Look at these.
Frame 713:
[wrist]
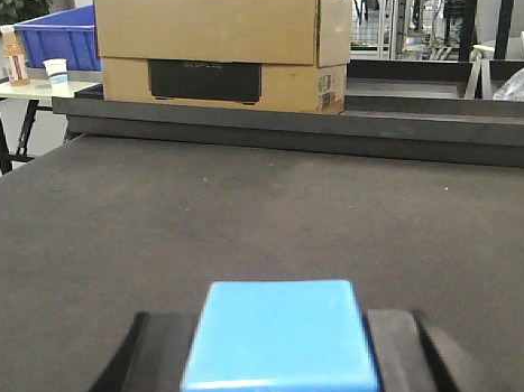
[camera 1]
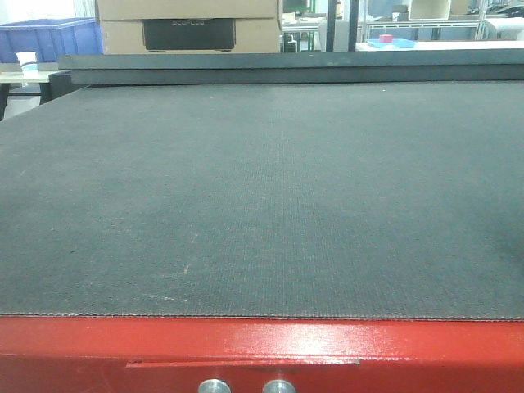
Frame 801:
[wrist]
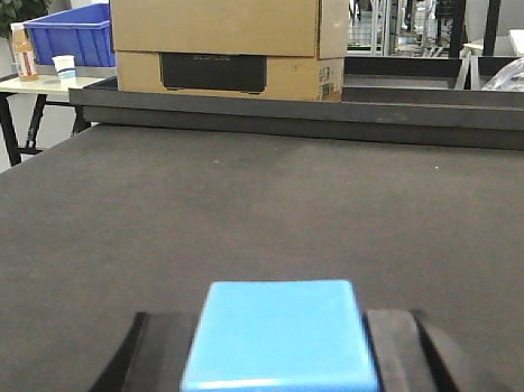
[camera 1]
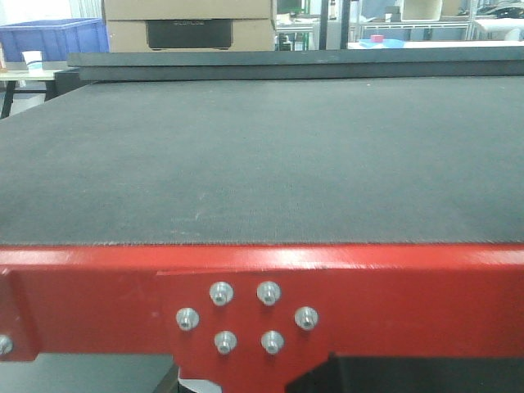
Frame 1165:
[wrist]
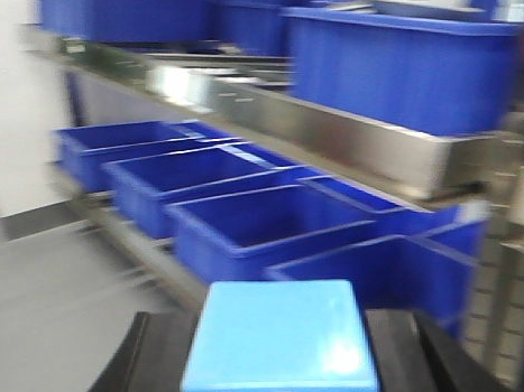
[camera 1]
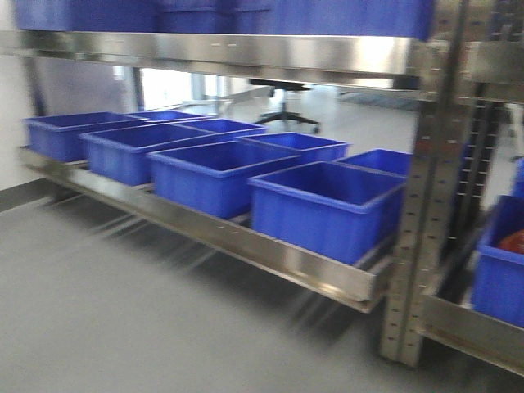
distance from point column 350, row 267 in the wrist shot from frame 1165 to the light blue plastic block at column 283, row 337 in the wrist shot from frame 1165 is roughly 1.235 m
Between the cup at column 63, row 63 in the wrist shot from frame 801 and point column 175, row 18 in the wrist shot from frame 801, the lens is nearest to point column 175, row 18 in the wrist shot from frame 801.
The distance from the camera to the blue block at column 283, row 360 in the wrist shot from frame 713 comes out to 0.091 m.
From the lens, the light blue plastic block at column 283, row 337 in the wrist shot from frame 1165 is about 0.098 m away.
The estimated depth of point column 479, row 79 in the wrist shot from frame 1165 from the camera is 0.743 m.
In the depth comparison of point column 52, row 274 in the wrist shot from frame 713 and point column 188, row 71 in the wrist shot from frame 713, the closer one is point column 52, row 274 in the wrist shot from frame 713.
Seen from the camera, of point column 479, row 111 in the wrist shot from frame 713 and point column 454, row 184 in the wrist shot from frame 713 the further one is point column 479, row 111 in the wrist shot from frame 713.
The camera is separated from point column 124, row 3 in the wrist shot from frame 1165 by 1.538 m.
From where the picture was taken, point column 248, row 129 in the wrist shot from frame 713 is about 1.066 m away.
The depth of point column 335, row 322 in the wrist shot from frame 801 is 0.102 m.
